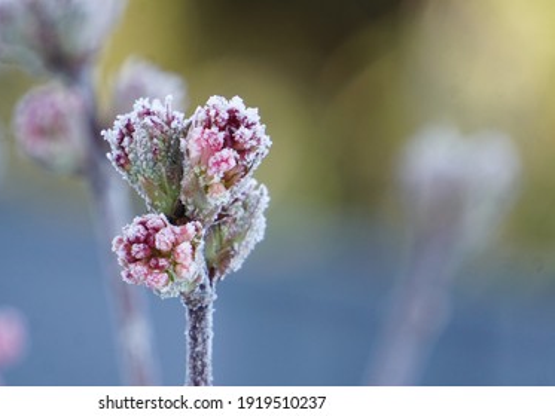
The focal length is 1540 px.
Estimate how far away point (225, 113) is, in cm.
16.4
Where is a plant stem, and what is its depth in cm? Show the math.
Pixel: (110, 269)
Edge pixels: (84, 73), (140, 382)
Size in pixels = √((140 - 84)² + (382 - 73)²) = 314 px
Real size ≈ 4.3 cm
Distance from the camera = focal length · real size / size in pixels = 1540 · 4.3 / 314 = 21.1 cm
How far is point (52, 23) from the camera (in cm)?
20.5
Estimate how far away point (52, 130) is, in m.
0.219
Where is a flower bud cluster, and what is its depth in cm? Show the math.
Pixel: (189, 192)
Edge pixels: (176, 294), (212, 97)
Size in pixels = √((212 - 176)² + (294 - 97)²) = 200 px
Real size ≈ 2.2 cm
Distance from the camera = focal length · real size / size in pixels = 1540 · 2.2 / 200 = 16.9 cm
